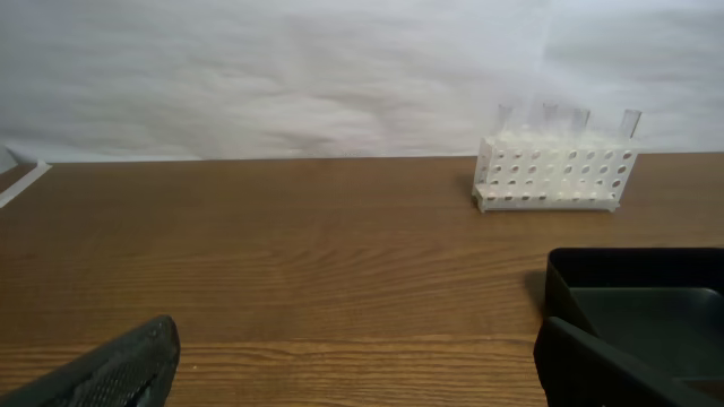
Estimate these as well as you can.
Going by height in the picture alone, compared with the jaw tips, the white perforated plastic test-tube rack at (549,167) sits higher.
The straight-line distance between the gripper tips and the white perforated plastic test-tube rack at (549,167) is 44 cm.
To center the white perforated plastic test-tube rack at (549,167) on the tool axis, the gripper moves 23 cm to the right and 9 cm down.
